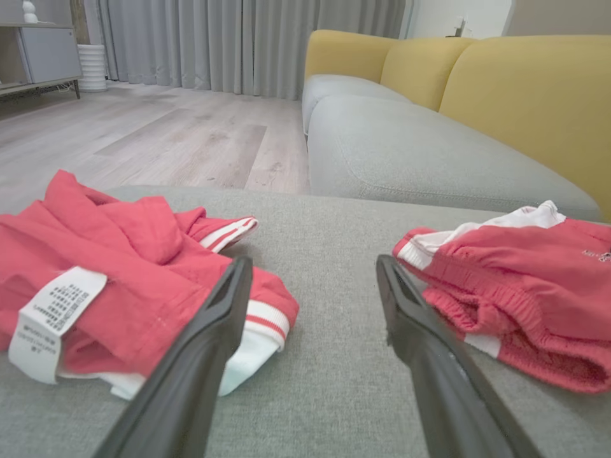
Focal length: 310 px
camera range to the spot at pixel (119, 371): 14.9 centimetres
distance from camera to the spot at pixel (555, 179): 66.3 centimetres
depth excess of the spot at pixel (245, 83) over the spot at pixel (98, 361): 320.2 centimetres
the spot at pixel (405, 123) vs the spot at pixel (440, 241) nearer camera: The spot at pixel (440, 241)
